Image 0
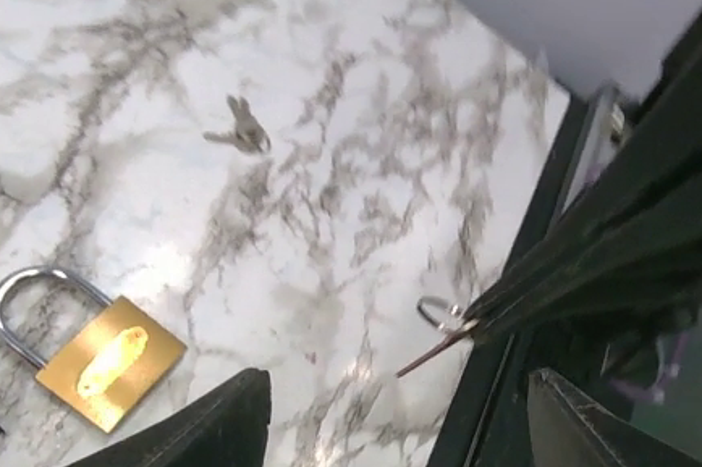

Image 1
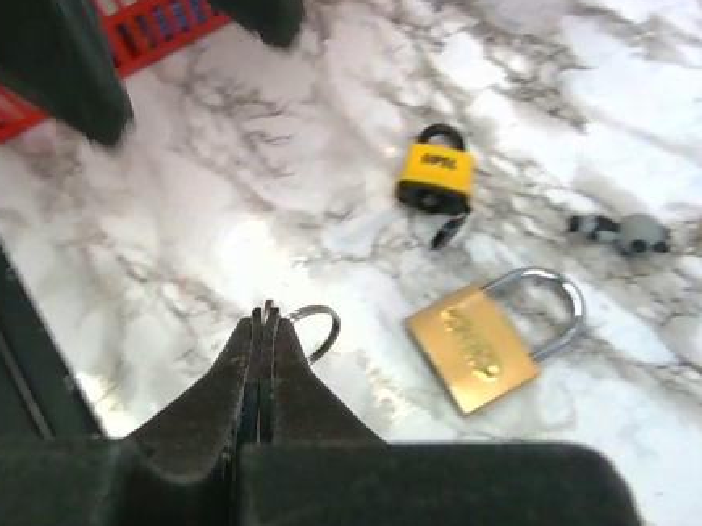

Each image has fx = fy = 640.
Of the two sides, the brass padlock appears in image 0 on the left.
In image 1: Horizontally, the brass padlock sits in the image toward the right.
